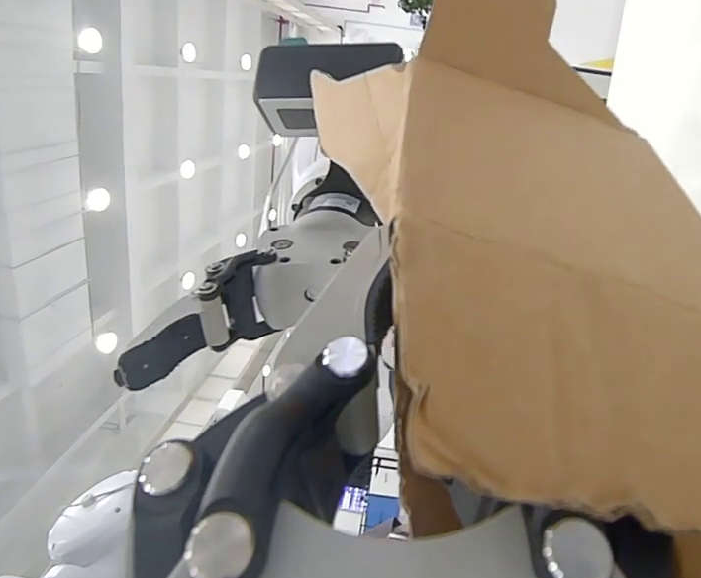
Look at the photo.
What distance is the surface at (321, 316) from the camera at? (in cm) 10.0 cm
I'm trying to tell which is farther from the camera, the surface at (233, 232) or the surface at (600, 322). The surface at (233, 232)
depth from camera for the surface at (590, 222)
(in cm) 7.6 cm
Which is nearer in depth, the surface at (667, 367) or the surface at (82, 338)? The surface at (667, 367)
